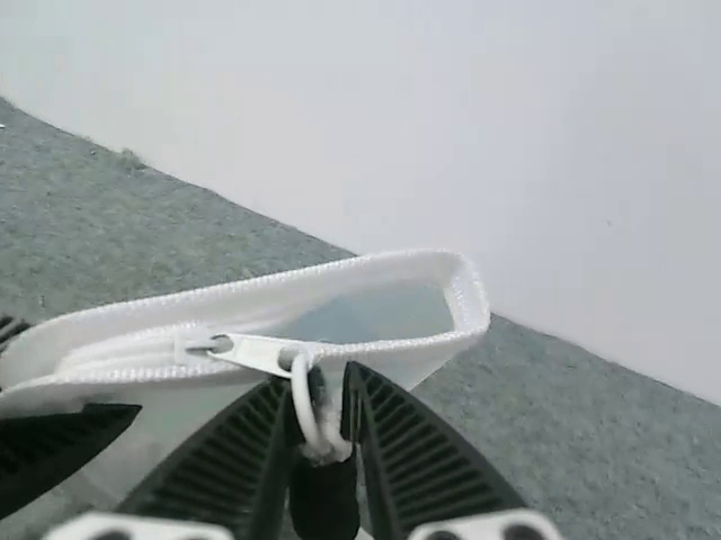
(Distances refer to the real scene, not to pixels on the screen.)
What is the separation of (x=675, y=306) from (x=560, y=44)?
0.23 metres

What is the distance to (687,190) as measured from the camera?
39.1cm

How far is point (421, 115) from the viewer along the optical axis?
435 millimetres

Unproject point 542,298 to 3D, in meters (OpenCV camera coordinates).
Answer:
(0.157, 0.026, 0.464)

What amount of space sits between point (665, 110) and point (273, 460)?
397 millimetres

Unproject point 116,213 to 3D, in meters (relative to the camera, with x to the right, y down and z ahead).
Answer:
(-0.239, -0.054, 0.481)

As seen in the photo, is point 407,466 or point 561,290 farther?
point 561,290

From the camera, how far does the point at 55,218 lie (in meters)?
0.45

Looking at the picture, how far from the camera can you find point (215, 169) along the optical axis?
20.89 inches

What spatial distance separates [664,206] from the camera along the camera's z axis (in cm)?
40.1

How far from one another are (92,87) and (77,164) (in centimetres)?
8.7

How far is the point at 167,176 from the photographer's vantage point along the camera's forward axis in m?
0.56

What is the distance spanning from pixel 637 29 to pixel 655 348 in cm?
26.1

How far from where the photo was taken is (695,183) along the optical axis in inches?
15.26

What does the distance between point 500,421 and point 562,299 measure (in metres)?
0.15

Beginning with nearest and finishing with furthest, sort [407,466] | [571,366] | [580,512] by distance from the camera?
[407,466] → [580,512] → [571,366]

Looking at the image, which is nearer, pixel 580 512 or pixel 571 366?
pixel 580 512

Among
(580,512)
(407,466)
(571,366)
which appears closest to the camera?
(407,466)

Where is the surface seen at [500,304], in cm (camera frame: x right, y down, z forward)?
(12.3, 3.2, 48.0)

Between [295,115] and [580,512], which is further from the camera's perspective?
[295,115]

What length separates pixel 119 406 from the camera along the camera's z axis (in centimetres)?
13.7

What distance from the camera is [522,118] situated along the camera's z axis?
40.9 cm

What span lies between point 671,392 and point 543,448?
0.543ft
